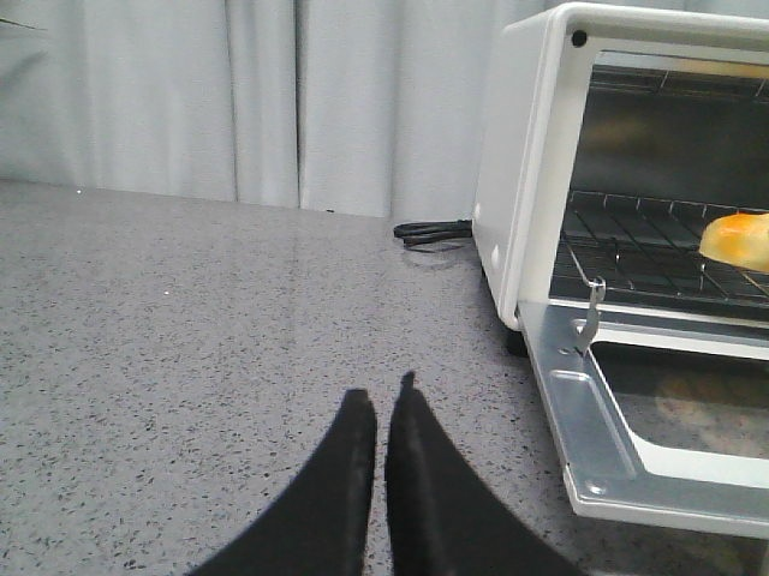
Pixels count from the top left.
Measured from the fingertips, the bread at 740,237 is 28 cm away.
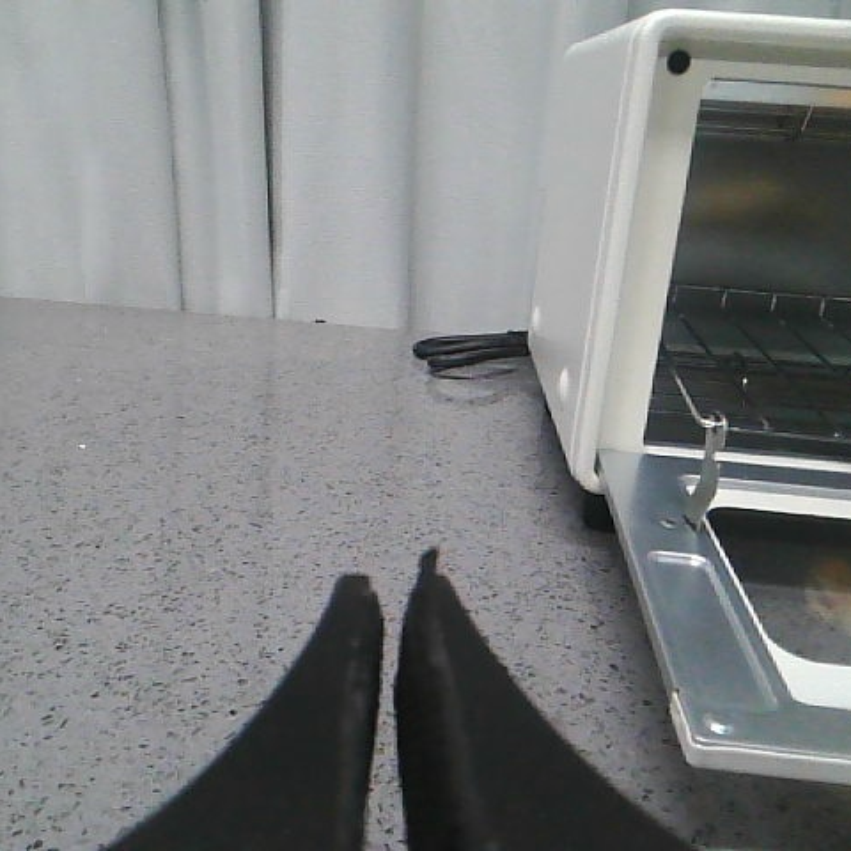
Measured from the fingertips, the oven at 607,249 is 23 cm away.
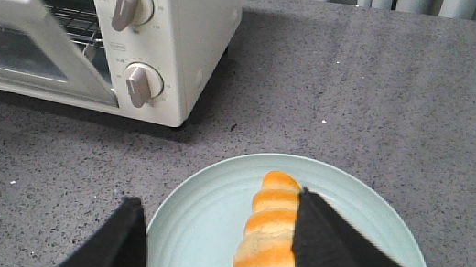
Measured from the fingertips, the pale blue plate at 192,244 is 24 cm away.
